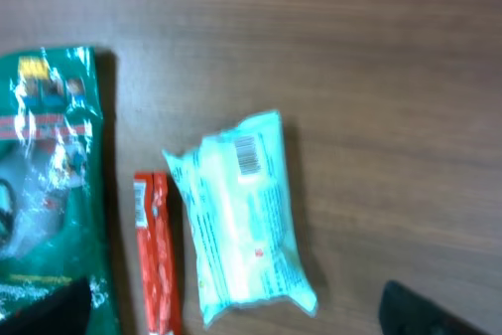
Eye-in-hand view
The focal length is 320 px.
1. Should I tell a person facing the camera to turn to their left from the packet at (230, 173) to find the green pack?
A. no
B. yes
A
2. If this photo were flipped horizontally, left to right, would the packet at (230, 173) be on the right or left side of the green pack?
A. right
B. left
B
